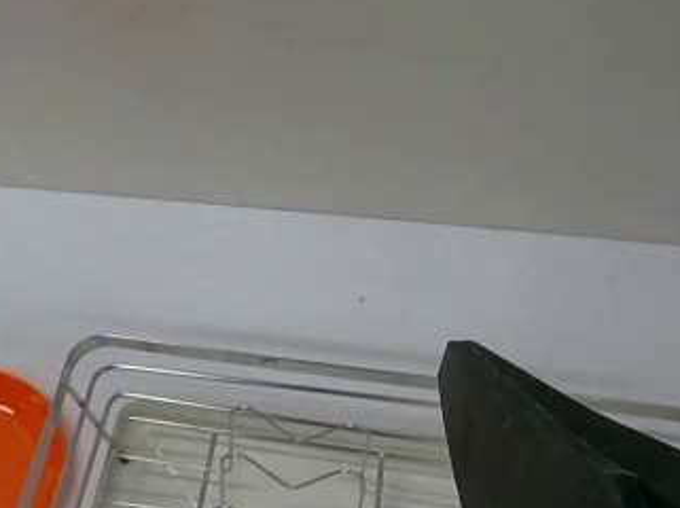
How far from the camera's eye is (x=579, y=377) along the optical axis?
2.103 ft

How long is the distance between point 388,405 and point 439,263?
14.1 centimetres

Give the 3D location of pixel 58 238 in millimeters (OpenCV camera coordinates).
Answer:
(-242, -14, 692)

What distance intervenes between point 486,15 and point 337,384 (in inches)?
10.96

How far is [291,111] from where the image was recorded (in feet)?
2.007

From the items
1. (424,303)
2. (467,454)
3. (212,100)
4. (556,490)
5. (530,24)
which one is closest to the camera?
(556,490)

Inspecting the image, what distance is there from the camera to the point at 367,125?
2.042ft

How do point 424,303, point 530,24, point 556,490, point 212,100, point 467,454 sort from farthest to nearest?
point 424,303 > point 212,100 > point 530,24 > point 467,454 > point 556,490

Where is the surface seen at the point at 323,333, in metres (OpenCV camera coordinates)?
(-0.014, 0.062, 0.651)

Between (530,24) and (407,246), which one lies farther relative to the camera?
(407,246)

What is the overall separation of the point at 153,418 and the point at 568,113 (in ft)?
1.214

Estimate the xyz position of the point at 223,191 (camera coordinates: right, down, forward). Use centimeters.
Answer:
(-9.9, -5.3, 69.6)

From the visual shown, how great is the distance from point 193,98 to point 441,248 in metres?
0.242

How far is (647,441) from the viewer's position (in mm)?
103

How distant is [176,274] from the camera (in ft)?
2.222

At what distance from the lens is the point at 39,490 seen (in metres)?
0.557

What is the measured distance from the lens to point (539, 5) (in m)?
0.539

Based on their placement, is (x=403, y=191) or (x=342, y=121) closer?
(x=342, y=121)

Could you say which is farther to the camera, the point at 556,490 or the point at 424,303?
the point at 424,303

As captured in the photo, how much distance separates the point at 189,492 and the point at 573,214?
1.243 feet

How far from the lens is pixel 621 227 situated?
2.357ft

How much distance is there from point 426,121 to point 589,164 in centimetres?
13.3

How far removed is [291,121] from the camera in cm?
62.2
